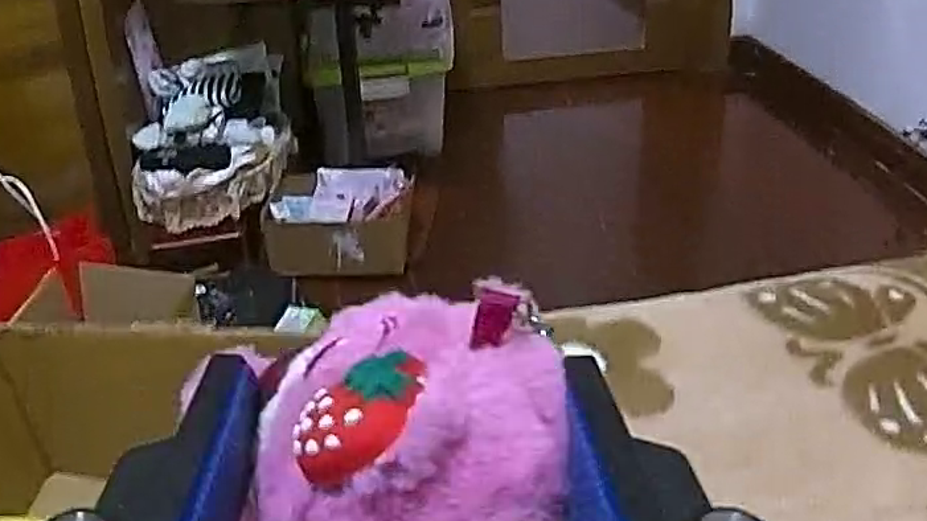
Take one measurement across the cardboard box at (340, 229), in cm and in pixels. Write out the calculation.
Real size ~ 24.0 cm
Edge pixels: (263, 232), (410, 228)
Size in the image = sqrt((410 - 263)**2 + (232 - 228)**2) = 147 px
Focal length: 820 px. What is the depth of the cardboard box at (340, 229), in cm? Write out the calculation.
Distance = focal length * real size / size in the image = 820 * 24.0 / 147 = 133.9 cm
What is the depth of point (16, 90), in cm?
140.3
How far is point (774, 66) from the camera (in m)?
1.990
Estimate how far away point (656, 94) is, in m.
2.075
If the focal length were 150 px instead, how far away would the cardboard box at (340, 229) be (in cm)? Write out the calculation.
Distance = focal length * real size / size in the image = 150 * 24.0 / 147 = 24.5 cm
